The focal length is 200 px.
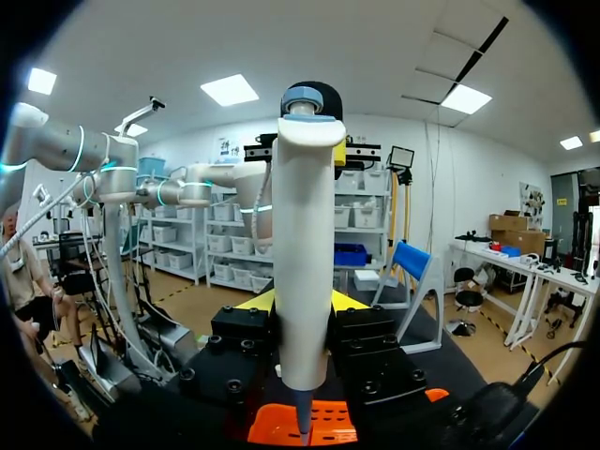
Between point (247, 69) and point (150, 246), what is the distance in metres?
3.172

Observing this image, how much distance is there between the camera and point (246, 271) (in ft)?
7.778

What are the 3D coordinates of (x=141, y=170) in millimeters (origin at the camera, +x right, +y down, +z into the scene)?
(-3010, -901, 2655)

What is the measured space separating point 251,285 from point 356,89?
2.786 meters

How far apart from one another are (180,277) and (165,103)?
2730mm

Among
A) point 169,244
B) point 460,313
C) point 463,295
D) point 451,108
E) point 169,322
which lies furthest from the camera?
point 169,244

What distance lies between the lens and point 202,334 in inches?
55.31

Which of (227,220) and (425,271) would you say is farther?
(227,220)

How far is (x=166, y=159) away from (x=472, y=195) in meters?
5.736

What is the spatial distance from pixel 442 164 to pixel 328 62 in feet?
7.274

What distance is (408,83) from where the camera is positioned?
1.656m

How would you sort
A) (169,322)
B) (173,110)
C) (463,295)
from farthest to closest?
(173,110), (463,295), (169,322)

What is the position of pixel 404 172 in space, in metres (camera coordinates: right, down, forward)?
(1.177, -0.549, 2.062)

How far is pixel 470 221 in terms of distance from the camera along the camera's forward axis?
2360 mm

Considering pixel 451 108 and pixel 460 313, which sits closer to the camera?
pixel 460 313

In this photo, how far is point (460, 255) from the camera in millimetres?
2285

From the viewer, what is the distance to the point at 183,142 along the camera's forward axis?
3.151 meters

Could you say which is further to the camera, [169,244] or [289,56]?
[169,244]

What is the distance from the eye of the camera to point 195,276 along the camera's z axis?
2512mm

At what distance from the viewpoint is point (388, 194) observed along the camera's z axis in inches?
80.35

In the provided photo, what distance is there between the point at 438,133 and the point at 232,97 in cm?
312.3

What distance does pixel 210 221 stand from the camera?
2472 millimetres

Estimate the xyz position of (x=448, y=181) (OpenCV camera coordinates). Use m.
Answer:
(2.232, -0.579, 2.421)
